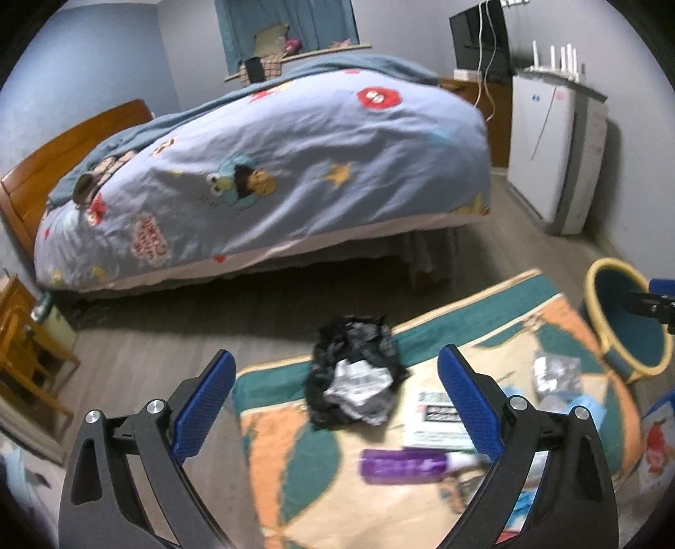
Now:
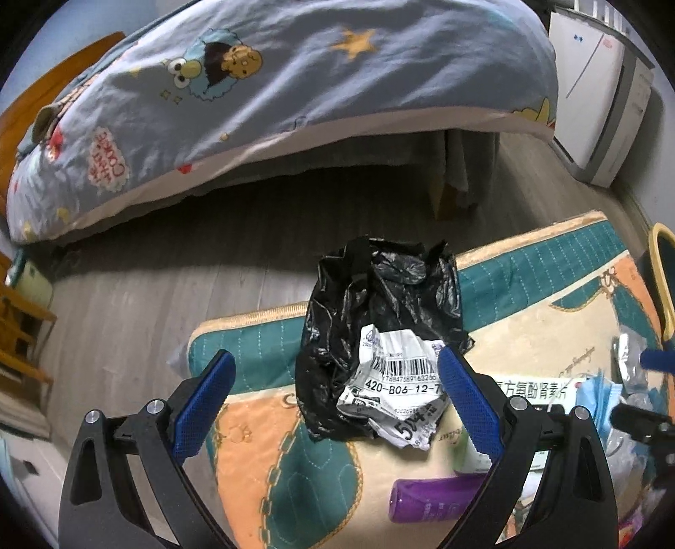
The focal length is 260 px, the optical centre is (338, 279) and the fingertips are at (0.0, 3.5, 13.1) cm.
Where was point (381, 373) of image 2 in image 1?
[349, 383]
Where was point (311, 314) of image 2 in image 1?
[313, 355]
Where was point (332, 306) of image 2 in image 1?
[324, 351]
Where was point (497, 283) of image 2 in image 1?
[430, 336]
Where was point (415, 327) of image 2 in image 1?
[370, 361]
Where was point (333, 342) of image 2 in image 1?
[324, 369]
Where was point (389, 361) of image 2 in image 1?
[354, 377]
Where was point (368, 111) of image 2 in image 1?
[350, 226]
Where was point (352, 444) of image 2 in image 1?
[338, 432]
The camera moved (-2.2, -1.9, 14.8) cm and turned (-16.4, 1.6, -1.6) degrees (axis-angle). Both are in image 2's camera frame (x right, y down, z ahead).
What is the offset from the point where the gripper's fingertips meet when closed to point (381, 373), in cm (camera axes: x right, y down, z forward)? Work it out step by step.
Same point in image 1: (349, 383)
Lens distortion: too large to triangulate
Depth by eye ≈ 13.4 cm
Right of the camera ≈ 2.4 cm
Down from the camera ≈ 5.1 cm
Offset = (right, down, depth) - fingertips = (2.4, 5.1, 13.4) - (0.0, 3.5, 13.1) = (2.4, 1.6, 0.3) cm
Between the fingers? maybe
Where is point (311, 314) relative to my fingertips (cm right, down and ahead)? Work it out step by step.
Same point in image 1: (313, 355)
Lens distortion: too large to triangulate
Depth by eye ≈ 15.1 cm
Right of the camera = (x - centre x) · depth / focal length = (311 - 338) · 15.1 / 260 = -1.6 cm
Down from the camera = (y - centre y) · depth / focal length = (314 - 279) · 15.1 / 260 = 2.0 cm
Offset = (right, down, depth) - fingertips = (-1.6, 2.0, 15.1) - (0.0, 3.5, 13.1) = (-1.6, -1.5, 2.0) cm
Between the fingers? no
